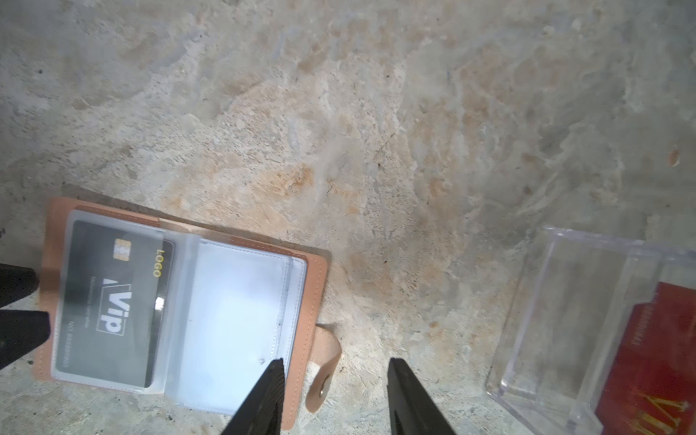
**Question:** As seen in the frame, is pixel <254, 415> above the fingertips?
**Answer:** no

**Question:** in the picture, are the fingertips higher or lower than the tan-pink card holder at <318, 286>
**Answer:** lower

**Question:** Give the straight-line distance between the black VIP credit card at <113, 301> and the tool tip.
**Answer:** 14.4 cm

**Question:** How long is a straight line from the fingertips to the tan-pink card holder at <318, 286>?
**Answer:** 6.0 cm

